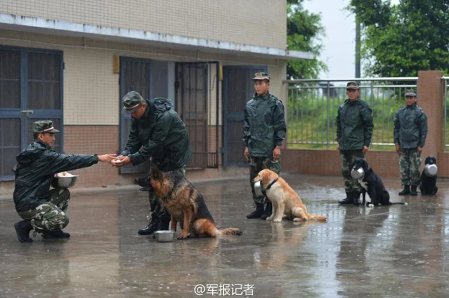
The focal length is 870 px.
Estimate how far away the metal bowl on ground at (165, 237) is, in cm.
964.1
